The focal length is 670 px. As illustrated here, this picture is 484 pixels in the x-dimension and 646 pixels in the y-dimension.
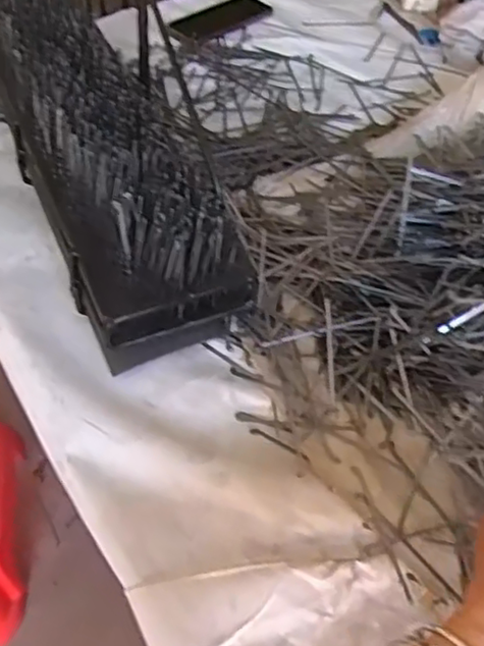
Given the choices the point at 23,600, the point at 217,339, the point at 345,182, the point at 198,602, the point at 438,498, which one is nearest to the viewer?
the point at 198,602

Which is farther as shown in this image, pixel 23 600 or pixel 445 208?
pixel 23 600

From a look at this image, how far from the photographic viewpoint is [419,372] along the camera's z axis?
1.970 feet

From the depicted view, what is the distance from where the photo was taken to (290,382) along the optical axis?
59.3 centimetres

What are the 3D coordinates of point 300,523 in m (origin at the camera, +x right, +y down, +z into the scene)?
(0.045, 0.157, 0.527)

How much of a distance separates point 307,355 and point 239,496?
15.2 cm

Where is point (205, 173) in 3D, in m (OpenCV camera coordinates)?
(-0.034, -0.140, 0.620)

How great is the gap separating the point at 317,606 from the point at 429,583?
8.5 cm

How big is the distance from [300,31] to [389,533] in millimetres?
773

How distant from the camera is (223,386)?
607 millimetres

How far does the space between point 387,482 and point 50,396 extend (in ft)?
0.966

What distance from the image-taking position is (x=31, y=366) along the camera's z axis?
591 millimetres

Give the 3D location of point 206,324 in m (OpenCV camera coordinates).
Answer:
(-0.034, 0.001, 0.629)

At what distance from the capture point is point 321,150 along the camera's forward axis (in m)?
0.815

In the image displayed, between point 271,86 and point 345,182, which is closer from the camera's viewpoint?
point 345,182

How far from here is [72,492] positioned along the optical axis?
1.815 feet

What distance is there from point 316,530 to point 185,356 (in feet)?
0.654

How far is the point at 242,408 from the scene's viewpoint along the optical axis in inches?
23.39

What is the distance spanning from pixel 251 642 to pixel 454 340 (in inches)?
12.25

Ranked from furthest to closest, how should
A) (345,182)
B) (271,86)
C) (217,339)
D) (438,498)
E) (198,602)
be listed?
(271,86)
(345,182)
(217,339)
(438,498)
(198,602)

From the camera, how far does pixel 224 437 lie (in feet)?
1.874

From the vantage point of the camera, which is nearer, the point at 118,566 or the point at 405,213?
the point at 118,566

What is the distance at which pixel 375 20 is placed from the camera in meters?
1.027
